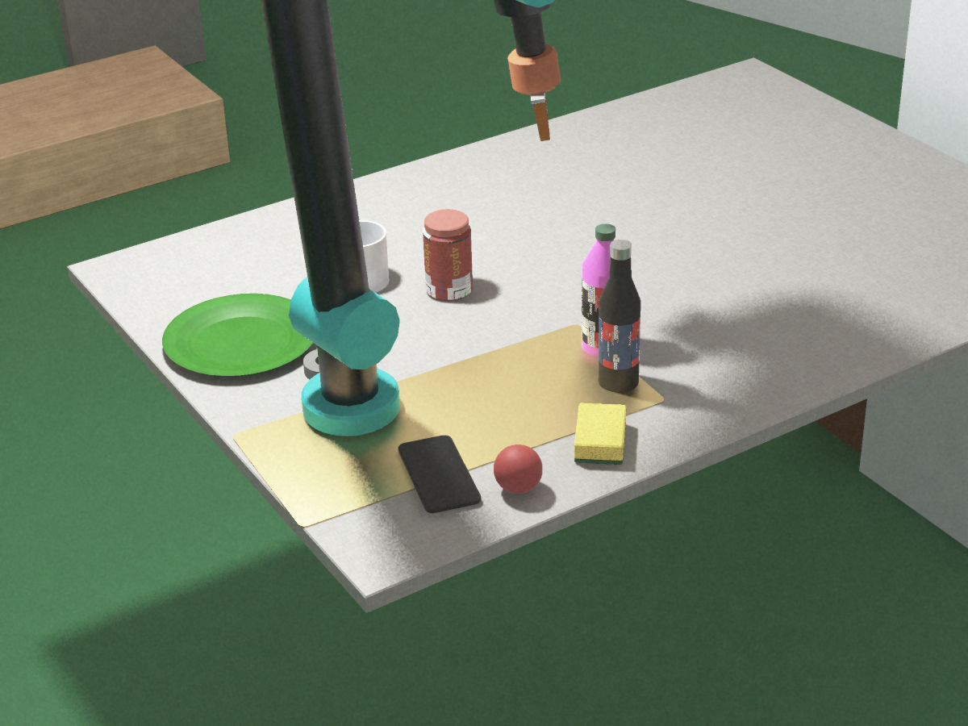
More than 16 ft between the camera and the ball at pixel 518,469?
Options: No | Yes
No
More than 20 ft between the camera and the jar at pixel 448,255?
Options: No | Yes
No
More than 20 ft between the camera and the point at 338,181?
Options: Yes | No
No
More than 10 ft between the camera and the point at 317,85?
Options: No | Yes
No
More than 16 ft between the camera and the point at 919,430?
Options: No | Yes
No
More than 5 ft between the camera and the bottle at pixel 619,323?
Options: No | Yes
Yes
For this image, determine the depth of the point at 604,341.
Options: 18 ft | 8 ft | 12 ft
8 ft
Range to the plate at pixel 234,335?
Options: 5 ft | 9 ft
9 ft
